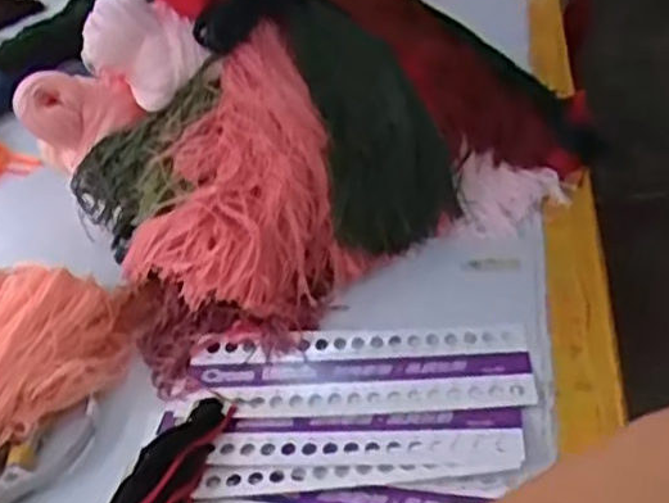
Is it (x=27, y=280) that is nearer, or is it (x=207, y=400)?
(x=207, y=400)

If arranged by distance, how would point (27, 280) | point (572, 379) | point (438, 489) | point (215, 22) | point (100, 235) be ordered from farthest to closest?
1. point (100, 235)
2. point (215, 22)
3. point (27, 280)
4. point (572, 379)
5. point (438, 489)

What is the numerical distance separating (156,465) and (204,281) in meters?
0.163

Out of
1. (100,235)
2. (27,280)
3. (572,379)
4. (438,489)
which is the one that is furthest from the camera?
(100,235)

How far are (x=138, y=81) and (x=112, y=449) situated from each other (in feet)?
1.058

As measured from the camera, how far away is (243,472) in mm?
552

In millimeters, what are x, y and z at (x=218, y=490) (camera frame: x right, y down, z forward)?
(-71, 147, 540)

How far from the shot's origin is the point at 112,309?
68.9cm

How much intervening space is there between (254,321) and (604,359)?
255 millimetres

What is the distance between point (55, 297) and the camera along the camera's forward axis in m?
0.641

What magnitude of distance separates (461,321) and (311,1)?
13.42 inches

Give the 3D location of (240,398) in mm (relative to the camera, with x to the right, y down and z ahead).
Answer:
(-65, 103, 611)

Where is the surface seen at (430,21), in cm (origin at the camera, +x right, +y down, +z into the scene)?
(10.0, -24.0, 90.4)

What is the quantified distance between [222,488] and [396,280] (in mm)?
244

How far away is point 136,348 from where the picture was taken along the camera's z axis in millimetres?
661

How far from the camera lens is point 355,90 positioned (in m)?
0.753

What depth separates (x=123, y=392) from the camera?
0.631 meters

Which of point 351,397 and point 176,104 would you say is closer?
point 351,397

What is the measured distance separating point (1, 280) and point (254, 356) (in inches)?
8.19

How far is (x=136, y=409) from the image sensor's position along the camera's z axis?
24.22 inches

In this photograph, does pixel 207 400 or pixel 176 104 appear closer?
pixel 207 400

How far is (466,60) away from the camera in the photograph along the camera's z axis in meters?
0.871

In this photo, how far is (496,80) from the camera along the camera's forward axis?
2.933 ft
